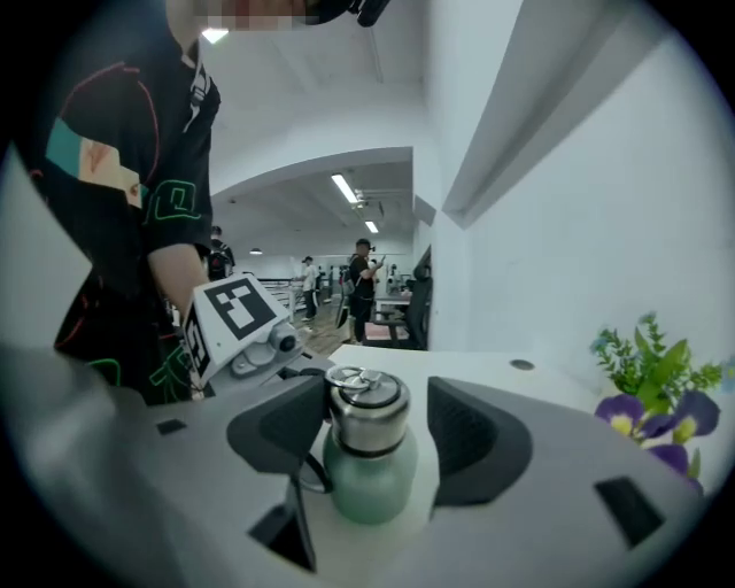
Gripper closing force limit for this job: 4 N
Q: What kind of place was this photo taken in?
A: It was taken in a large indoor room with white walls and ceiling lights, with several people in the background.
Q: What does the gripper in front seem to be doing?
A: Grasping a bottle
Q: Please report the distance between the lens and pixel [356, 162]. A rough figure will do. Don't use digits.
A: One hundred forty-six centimetres
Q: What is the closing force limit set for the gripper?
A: The gripper's closing force limit is 4 N.
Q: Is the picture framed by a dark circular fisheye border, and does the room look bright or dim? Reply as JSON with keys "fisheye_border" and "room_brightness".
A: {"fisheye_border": true, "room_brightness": "bright"}
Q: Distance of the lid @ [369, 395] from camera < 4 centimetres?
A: No
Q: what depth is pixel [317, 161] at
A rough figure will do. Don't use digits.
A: One hundred forty-two centimetres
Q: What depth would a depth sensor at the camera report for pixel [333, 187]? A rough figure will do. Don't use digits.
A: Three hundred twenty-five centimetres
